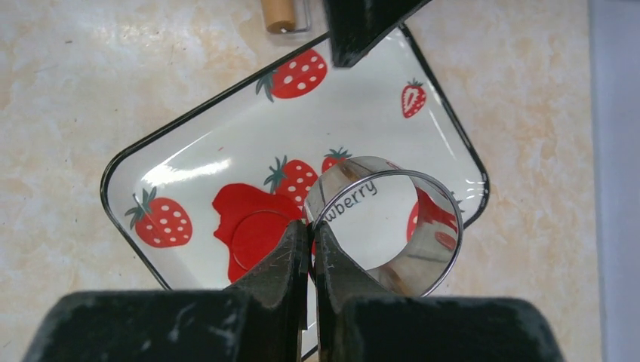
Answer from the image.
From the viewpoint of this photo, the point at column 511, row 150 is 0.417 m away.
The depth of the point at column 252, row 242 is 0.331 m.
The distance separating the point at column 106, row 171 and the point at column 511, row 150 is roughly 0.459 m.
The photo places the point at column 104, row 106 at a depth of 0.297 m.
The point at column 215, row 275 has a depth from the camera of 0.322 m.
